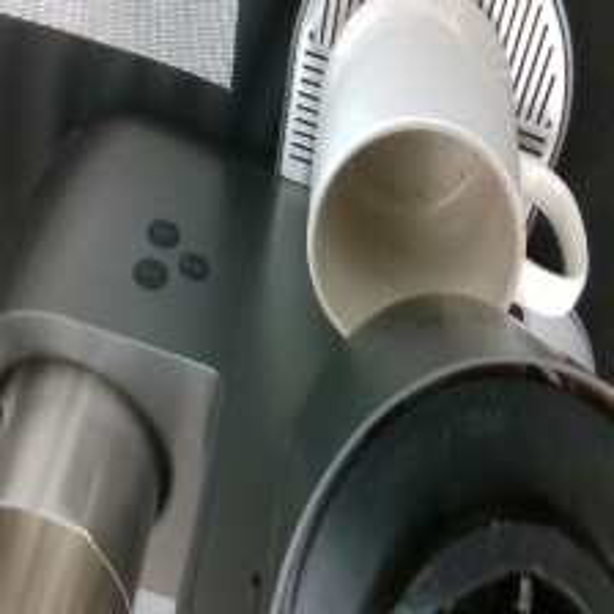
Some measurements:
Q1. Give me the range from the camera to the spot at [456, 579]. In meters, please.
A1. Roughly 0.141 m.

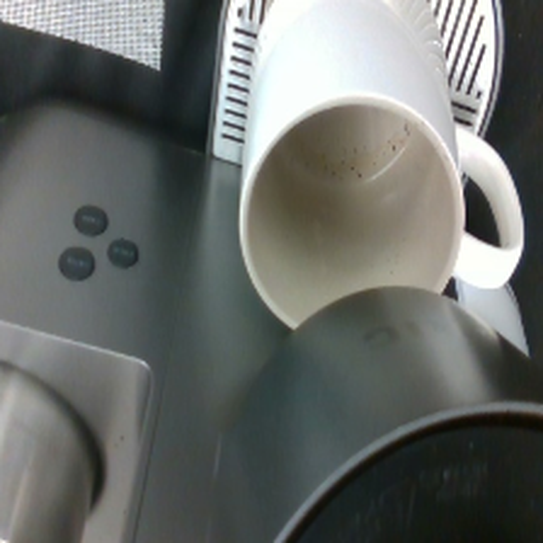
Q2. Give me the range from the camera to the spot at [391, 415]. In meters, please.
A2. Roughly 0.103 m.

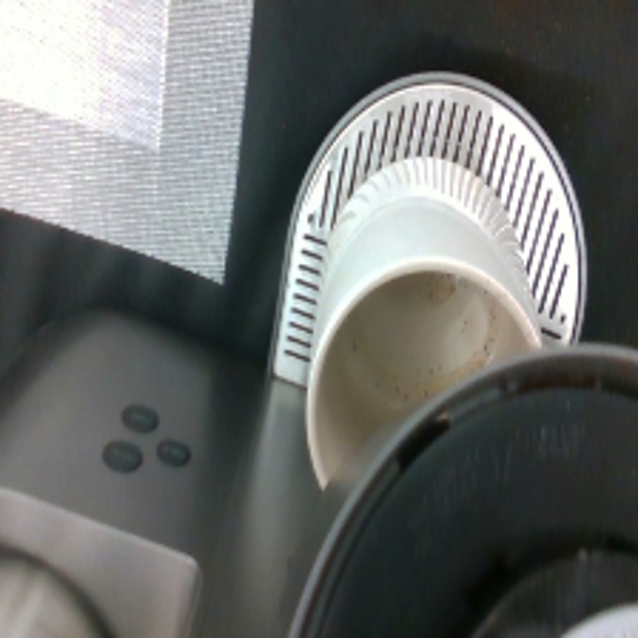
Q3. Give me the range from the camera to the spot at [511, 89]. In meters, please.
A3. Roughly 0.342 m.

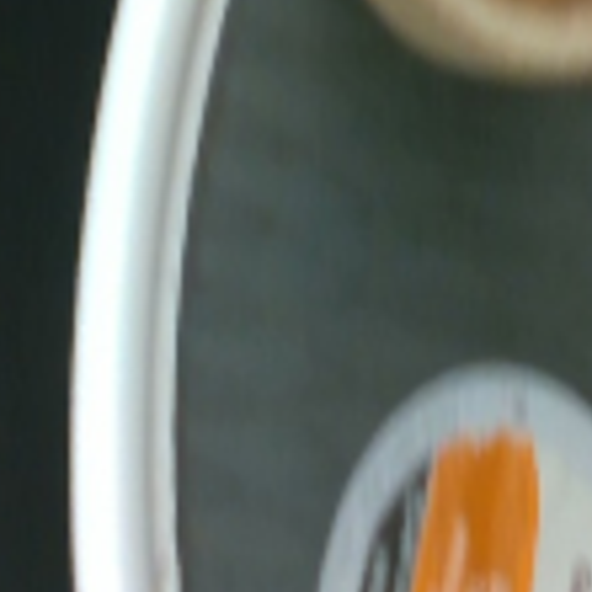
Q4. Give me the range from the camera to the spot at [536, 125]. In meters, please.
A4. Roughly 0.228 m.

